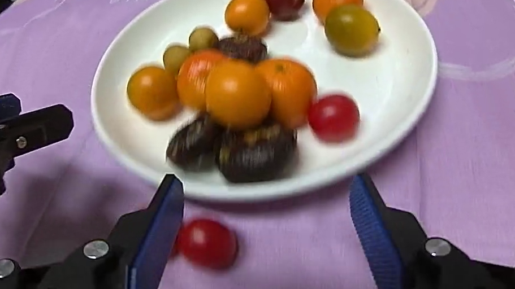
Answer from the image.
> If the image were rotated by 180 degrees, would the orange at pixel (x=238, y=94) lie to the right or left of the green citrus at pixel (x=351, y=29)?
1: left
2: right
2: right
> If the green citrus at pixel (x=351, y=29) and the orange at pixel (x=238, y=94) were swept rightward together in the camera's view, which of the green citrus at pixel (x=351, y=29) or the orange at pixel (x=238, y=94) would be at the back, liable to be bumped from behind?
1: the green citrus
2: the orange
2: the orange
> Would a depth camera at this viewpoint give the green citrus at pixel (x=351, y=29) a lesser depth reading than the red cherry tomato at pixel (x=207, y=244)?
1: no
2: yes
1: no
